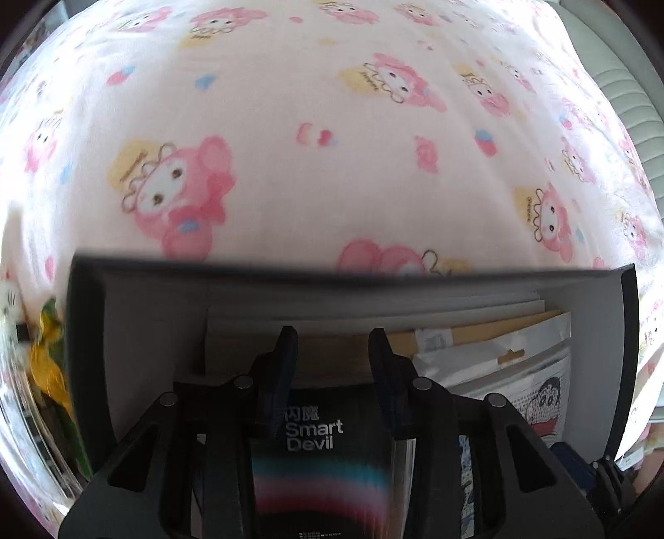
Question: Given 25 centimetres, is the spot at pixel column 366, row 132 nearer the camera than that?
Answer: Yes

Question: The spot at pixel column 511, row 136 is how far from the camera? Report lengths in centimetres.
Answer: The spot at pixel column 511, row 136 sits about 23.5 centimetres away.

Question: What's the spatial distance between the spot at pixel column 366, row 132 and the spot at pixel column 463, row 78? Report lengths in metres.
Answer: roughly 0.224 metres

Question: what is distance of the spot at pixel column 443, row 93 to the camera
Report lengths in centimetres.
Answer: The spot at pixel column 443, row 93 sits about 22.0 centimetres away.

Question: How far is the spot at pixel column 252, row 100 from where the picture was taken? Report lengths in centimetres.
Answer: Looks like 16.9 centimetres.

